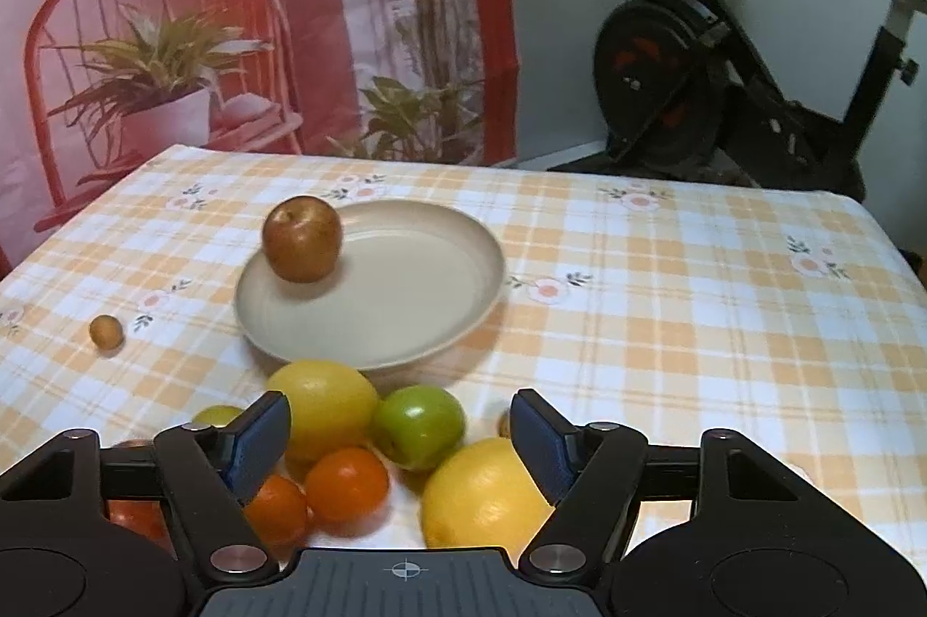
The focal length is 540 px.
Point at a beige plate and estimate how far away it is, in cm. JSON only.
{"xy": [418, 274], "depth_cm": 41.2}
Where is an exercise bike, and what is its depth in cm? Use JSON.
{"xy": [668, 48], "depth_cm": 114.0}
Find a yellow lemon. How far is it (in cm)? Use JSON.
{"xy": [333, 399], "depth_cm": 27.0}
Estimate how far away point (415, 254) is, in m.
0.430
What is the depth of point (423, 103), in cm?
100.0
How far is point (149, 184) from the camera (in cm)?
62.8
